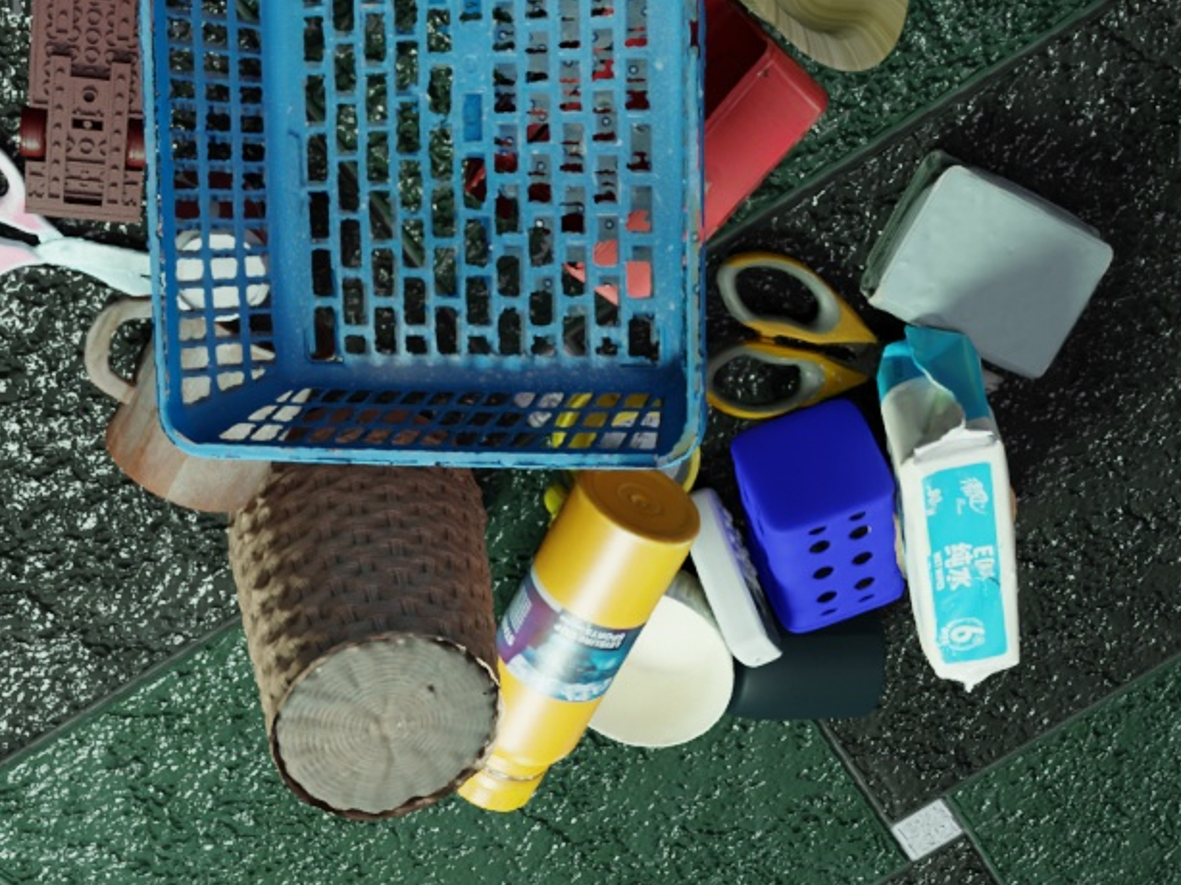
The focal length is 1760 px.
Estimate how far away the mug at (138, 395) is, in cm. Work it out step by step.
Opposite edges: (95, 318), (241, 509)
Real span parallel to the image plane ≈ 12.8 cm
Span in the image = √((241 - 95)² + (509 - 318)²) = 240 px
Depth = focal length × real span / span in the image = 1760 × 12.8 / 240 = 93.9 cm
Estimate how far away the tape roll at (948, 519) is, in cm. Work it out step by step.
Opposite edges: (954, 456), (954, 591)
Real span parallel to the image plane ≈ 8.8 cm
Span in the image = 591 - 456 = 135 px
Depth = focal length × real span / span in the image = 1760 × 8.8 / 135 = 114.7 cm
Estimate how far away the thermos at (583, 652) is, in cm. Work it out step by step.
Opposite edges: (653, 470), (482, 807)
Real span parallel to the image plane ≈ 22.2 cm
Span in the image = √((653 - 482)² + (807 - 470)²) = 378 px
Depth = focal length × real span / span in the image = 1760 × 22.2 / 378 = 103.4 cm
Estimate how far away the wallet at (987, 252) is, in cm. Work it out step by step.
Opposite edges: (887, 219), (1081, 315)
Real span parallel to the image plane ≈ 12.9 cm
Span in the image = √((1081 - 887)² + (315 - 219)²) = 216 px
Depth = focal length × real span / span in the image = 1760 × 12.9 / 216 = 105.1 cm
